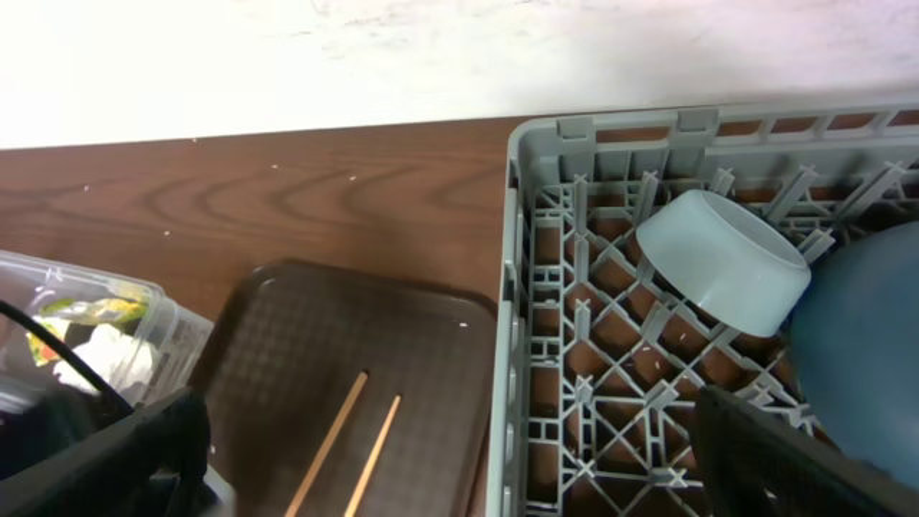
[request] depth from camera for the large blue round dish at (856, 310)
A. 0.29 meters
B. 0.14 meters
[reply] A.
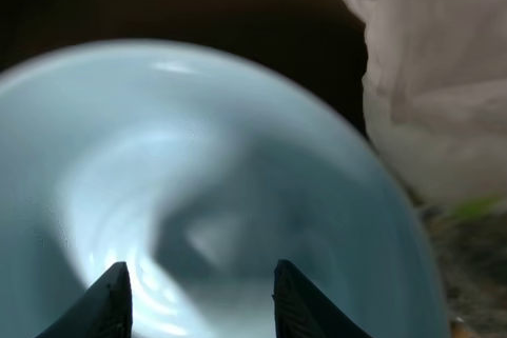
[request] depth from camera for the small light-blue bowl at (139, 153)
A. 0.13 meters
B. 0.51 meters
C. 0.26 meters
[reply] A.
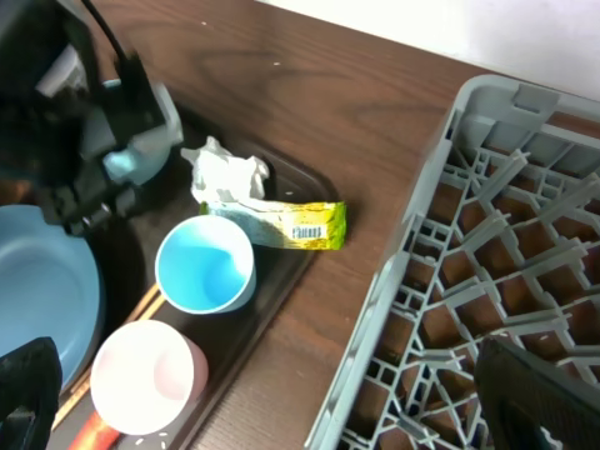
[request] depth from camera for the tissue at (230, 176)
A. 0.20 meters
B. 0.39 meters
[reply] B.
